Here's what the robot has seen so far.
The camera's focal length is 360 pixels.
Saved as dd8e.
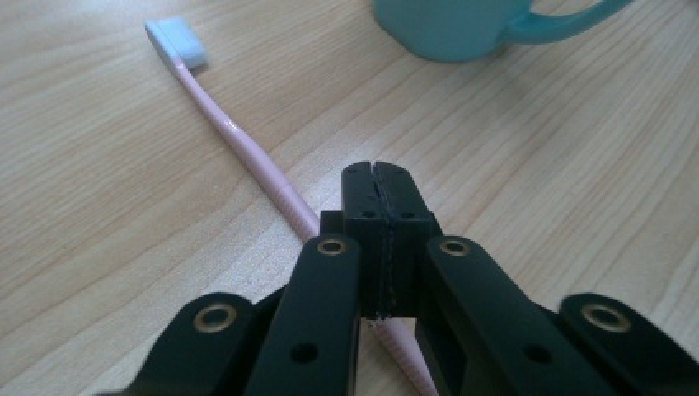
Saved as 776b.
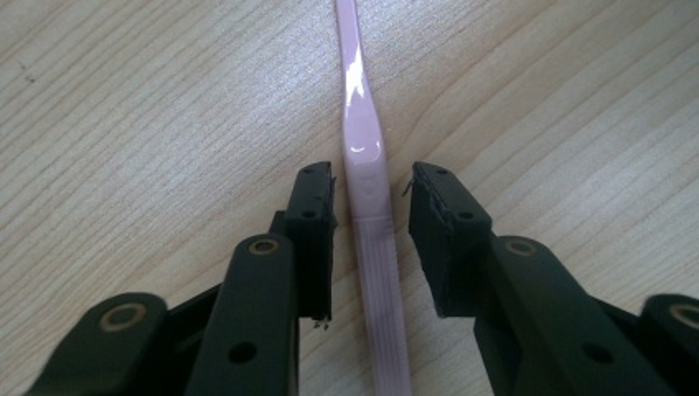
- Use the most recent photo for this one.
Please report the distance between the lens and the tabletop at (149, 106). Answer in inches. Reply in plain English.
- Looking through the camera, the tabletop at (149, 106) is about 4.3 inches away.
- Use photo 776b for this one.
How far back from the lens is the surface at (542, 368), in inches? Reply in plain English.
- The z-distance from the camera to the surface at (542, 368) is 2.0 inches.
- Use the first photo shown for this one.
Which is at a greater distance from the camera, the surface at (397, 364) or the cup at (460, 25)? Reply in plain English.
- Comparing the cup at (460, 25) and the surface at (397, 364), the more distant object is the cup at (460, 25).
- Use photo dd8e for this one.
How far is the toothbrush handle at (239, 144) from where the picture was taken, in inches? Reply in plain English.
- The z-distance from the camera to the toothbrush handle at (239, 144) is 5.5 inches.
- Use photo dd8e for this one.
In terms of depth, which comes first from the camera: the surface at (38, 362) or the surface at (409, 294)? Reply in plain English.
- Of the surface at (38, 362) and the surface at (409, 294), the camera is closer to the surface at (409, 294).
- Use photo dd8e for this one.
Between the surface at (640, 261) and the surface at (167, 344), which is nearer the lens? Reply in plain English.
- Comparing how far the surface at (167, 344) and the surface at (640, 261) are from the camera, the nearer is the surface at (167, 344).
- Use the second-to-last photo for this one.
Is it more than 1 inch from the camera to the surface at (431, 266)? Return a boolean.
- True
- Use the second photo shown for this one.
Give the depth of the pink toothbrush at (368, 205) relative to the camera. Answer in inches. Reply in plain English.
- The distance from the camera to the pink toothbrush at (368, 205) is 4.4 inches.
